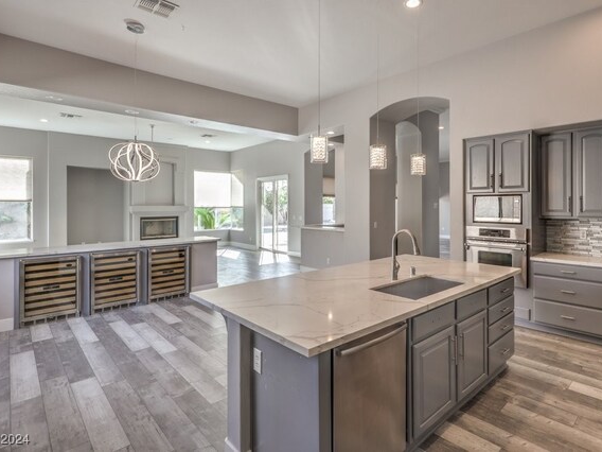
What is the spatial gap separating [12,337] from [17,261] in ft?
2.83

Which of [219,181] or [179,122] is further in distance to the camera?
[219,181]

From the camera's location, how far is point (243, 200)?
11.9 meters

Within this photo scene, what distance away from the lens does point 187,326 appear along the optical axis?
13.9 feet

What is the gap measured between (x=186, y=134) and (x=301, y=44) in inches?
223

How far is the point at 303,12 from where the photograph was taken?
3.50m

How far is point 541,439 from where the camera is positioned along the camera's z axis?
82.3 inches

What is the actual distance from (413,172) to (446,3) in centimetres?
161

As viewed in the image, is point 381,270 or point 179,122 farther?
point 179,122

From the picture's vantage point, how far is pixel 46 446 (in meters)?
2.13

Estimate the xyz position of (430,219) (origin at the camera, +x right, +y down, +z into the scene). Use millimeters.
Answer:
(2951, -156, 7854)

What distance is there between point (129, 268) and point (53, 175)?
5.38 metres

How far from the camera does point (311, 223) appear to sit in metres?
9.49

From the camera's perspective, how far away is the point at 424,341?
6.46 feet

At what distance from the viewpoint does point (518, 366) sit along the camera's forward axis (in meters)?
3.04

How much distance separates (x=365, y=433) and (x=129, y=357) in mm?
2611

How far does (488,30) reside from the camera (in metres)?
3.81

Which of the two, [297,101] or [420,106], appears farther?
[297,101]

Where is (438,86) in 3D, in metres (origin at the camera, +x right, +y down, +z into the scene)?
(1.85, -1.87, 4.65)

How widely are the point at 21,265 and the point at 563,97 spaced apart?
6.33 m

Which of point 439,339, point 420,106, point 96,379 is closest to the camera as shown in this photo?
point 439,339

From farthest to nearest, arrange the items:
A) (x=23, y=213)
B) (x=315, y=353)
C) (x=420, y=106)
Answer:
(x=23, y=213) → (x=420, y=106) → (x=315, y=353)

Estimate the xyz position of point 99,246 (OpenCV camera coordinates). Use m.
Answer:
(-2.82, 0.29, 4.95)
